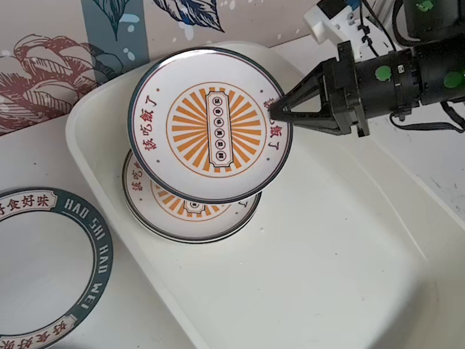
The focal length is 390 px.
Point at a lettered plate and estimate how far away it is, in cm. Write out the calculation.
Location: (208, 142)
Opposite edges: (188, 49), (228, 202)
Size in the image = sqrt((228 - 188)^2 + (202 - 49)^2) = 158 px
Actual size: about 17.4 cm
Distance from the camera = focal length * actual size / size in the image = 390 * 17.4 / 158 = 42.9 cm
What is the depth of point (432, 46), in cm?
36.1
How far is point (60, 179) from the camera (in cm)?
48.8
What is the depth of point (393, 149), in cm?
63.3
